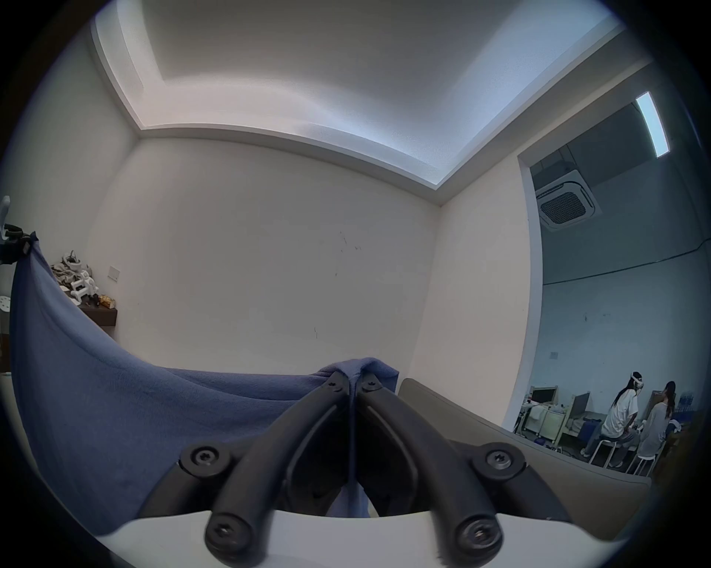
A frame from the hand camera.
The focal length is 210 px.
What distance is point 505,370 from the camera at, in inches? 25.7 in
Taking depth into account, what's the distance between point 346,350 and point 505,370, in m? 0.925 m
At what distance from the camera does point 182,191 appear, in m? 1.161 m
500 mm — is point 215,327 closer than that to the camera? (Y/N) N
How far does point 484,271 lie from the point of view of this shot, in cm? 95.6 cm
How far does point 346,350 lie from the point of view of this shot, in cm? 129.9 cm
